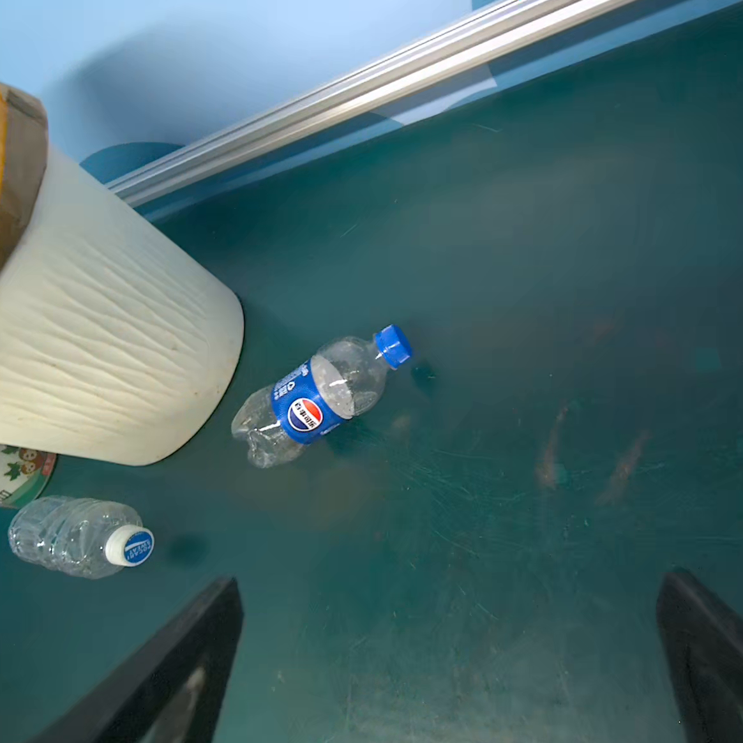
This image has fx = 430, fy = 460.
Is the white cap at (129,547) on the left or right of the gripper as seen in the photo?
left
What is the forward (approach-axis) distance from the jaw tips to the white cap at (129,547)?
0.208 m
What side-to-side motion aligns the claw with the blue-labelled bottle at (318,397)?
left by 0.094 m
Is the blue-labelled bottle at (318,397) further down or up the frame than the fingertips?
up
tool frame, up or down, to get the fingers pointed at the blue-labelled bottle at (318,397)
down
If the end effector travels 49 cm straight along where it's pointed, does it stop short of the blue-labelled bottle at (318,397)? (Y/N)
N
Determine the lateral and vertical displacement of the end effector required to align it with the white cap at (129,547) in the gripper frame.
left by 0.274 m; down by 0.219 m
